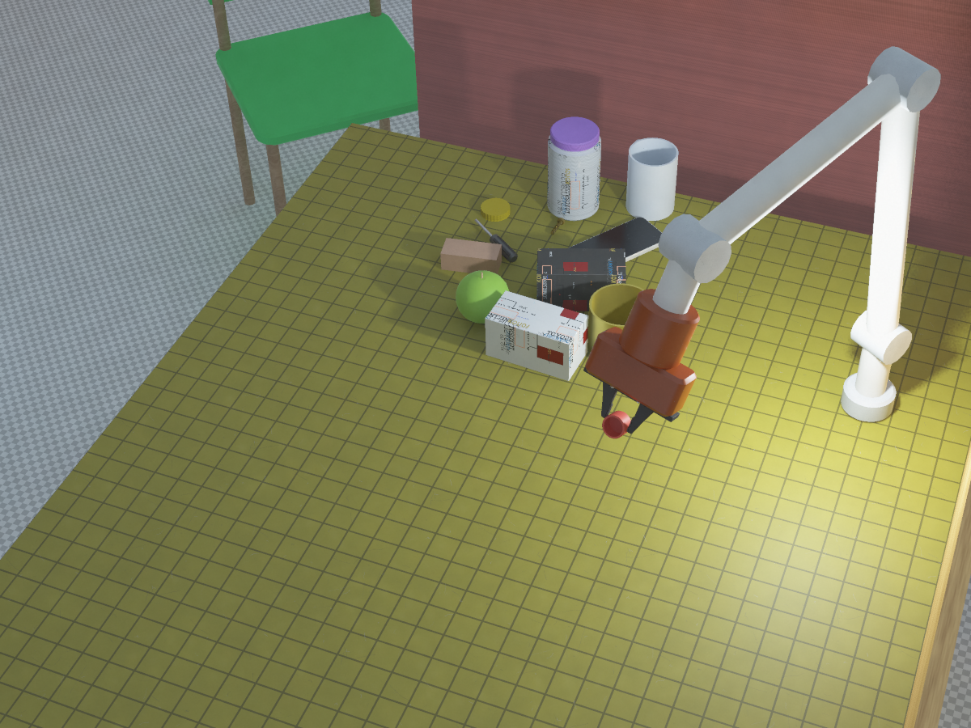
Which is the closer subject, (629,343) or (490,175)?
(629,343)

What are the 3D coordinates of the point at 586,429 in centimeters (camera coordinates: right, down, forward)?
(13.6, 8.9, 205.8)

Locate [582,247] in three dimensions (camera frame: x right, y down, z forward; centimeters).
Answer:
(14.8, -17.9, 233.0)

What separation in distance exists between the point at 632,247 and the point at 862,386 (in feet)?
1.496

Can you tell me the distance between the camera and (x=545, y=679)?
69.51 inches

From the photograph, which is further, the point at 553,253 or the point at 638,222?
the point at 638,222

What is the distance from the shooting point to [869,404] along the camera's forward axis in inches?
80.07

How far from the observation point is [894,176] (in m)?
1.763

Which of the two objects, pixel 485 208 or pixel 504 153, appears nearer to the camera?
pixel 485 208

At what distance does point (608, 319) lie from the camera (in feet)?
7.207

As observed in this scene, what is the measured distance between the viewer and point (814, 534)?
1916mm

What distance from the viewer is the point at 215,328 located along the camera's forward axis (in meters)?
2.225

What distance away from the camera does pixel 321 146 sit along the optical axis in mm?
4119

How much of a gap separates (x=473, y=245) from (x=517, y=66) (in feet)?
1.905

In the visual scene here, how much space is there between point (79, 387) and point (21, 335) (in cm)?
25.1

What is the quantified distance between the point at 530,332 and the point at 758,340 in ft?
1.114

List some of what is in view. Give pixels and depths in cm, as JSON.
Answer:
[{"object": "cap", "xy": [616, 424], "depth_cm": 173.5}, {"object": "mug", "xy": [651, 179], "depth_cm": 233.2}]

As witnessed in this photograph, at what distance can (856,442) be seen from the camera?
2.030m
